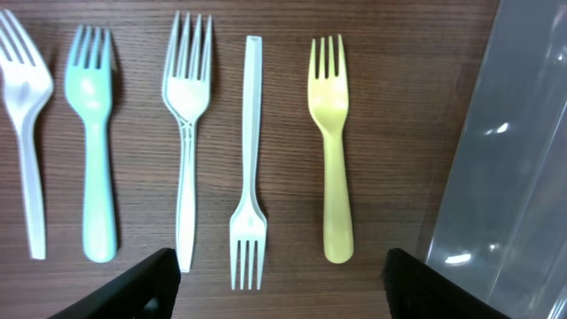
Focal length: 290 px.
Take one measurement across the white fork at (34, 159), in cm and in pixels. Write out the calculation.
Physical size: about 15.7 cm
Edge pixels: (21, 26), (45, 258)
Size in pixels = sqrt((45 - 21)^2 + (258 - 26)^2) = 233 px
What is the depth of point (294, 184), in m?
0.204
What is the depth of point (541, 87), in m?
0.191
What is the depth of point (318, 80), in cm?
18.1
